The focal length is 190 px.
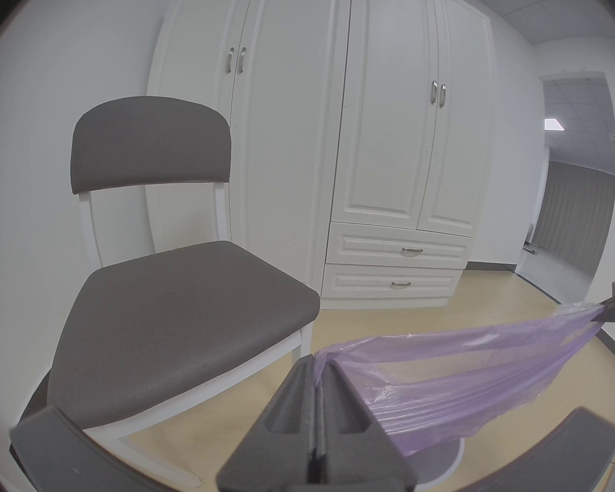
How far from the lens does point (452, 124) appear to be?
2.040 feet

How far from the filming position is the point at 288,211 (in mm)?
743

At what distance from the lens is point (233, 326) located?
211 millimetres

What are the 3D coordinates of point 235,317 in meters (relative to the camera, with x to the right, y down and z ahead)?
(-0.092, 0.090, 0.227)

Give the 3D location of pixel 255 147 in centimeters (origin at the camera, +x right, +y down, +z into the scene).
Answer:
(-19.1, -36.2, 65.2)

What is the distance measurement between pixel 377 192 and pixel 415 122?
1.102 ft

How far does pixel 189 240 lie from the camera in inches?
29.90

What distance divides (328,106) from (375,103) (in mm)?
182

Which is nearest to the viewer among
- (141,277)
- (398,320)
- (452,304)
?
(141,277)

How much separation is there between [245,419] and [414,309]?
3.160 feet

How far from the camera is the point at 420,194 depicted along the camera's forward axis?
73.5 centimetres

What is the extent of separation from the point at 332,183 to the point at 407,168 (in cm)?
31.6

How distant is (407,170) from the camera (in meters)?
0.698

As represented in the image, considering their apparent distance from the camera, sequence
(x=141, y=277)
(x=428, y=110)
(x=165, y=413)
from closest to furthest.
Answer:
(x=165, y=413), (x=141, y=277), (x=428, y=110)

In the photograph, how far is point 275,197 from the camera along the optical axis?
721 mm

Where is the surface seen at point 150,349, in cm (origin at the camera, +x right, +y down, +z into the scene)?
(-17.0, 10.7, 15.5)

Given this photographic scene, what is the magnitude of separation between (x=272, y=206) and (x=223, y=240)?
0.279 meters

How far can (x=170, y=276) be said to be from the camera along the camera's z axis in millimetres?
299

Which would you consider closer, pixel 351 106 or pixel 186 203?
pixel 351 106

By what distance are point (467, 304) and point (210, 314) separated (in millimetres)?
1427

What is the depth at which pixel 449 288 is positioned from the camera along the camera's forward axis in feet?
2.992

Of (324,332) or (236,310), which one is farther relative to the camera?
(324,332)

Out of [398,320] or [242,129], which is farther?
[398,320]
